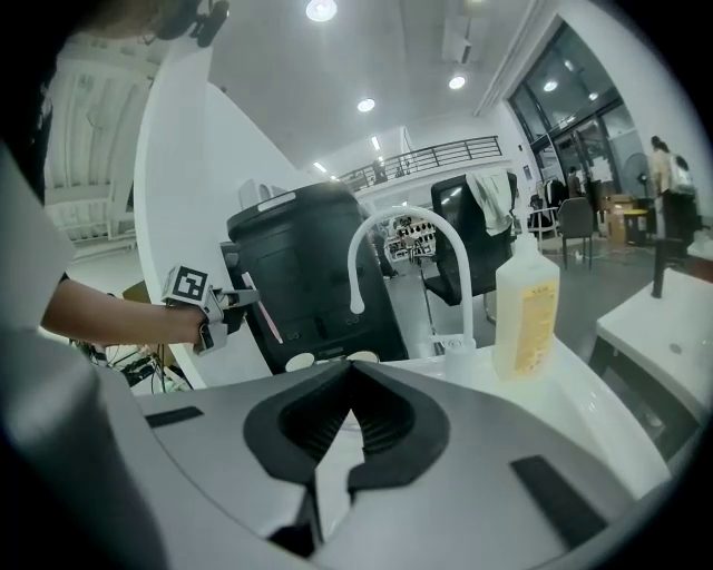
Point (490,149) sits 3851 mm from the camera.
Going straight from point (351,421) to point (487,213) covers 859 mm.
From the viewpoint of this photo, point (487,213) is 580 mm away.
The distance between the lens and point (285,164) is 2674 mm.
